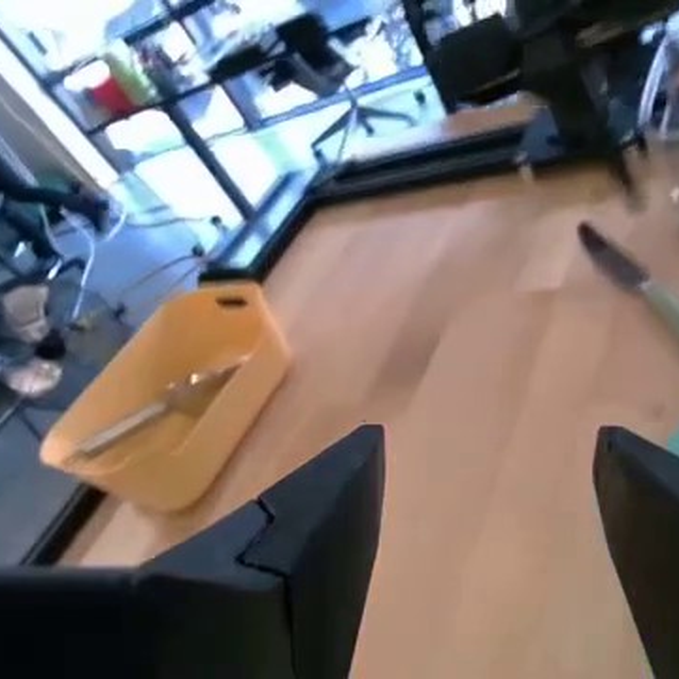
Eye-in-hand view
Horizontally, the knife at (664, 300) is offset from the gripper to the right.
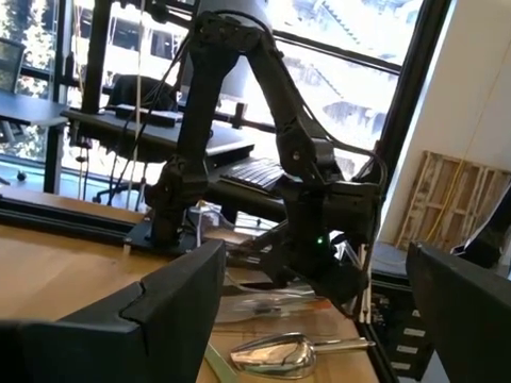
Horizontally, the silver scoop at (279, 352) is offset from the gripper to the left.
